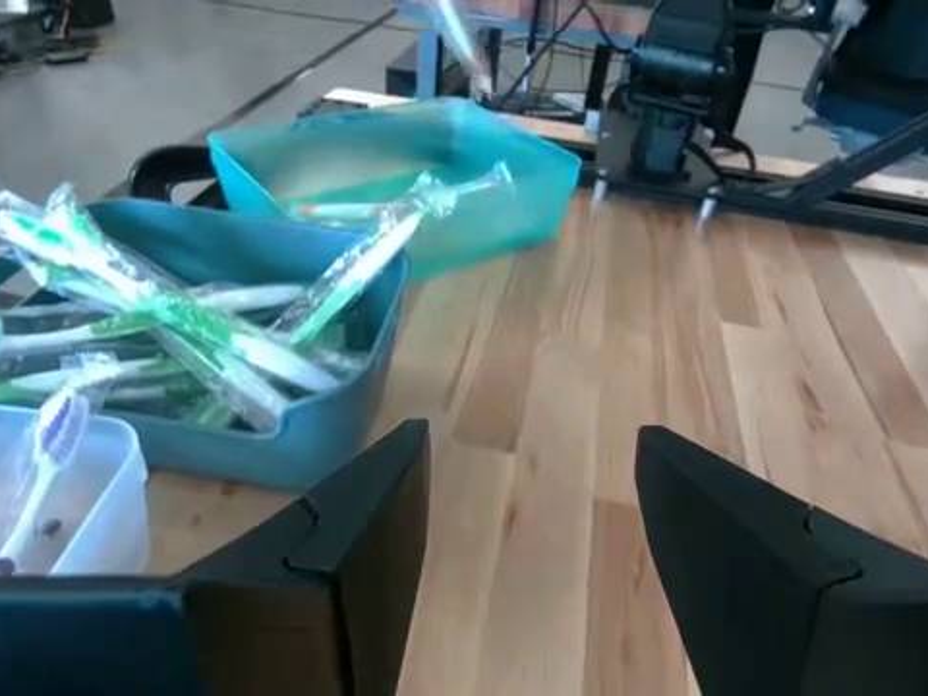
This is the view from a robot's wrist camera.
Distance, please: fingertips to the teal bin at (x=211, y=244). 32.9 cm
